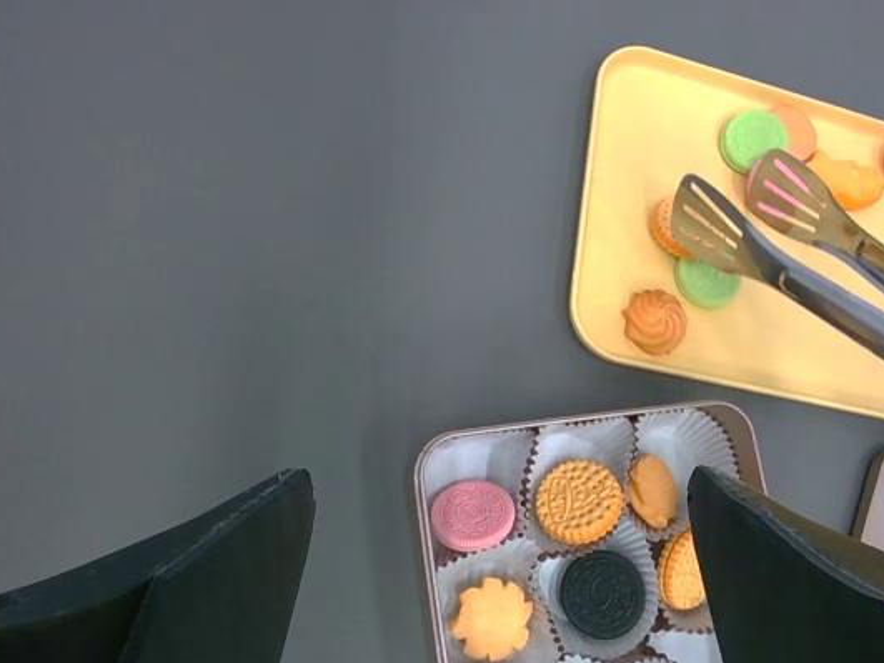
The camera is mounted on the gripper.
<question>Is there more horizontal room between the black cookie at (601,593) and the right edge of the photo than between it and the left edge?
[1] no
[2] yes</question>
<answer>1</answer>
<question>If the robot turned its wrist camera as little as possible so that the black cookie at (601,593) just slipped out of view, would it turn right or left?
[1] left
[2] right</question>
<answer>1</answer>
